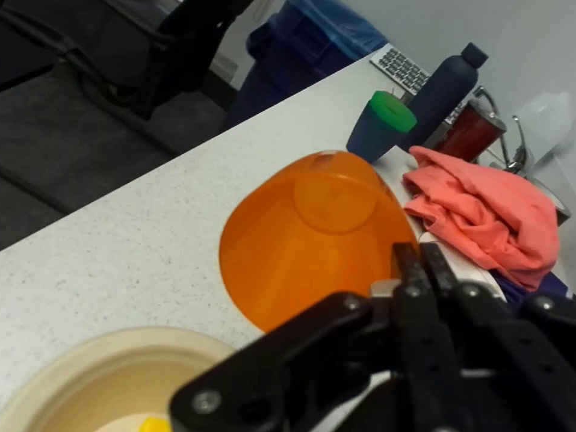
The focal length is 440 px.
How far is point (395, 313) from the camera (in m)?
0.116
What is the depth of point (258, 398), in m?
0.088
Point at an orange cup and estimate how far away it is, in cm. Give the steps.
Position in the image: (313, 229)
Endpoints: (230, 295), (388, 190)
Apparent span = √((388 - 230)² + (295 - 190)²) = 190 px
True span ≈ 7.8 cm
Depth = focal length × true span / apparent span = 440 × 7.8 / 190 = 18.1 cm
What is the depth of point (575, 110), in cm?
150.3
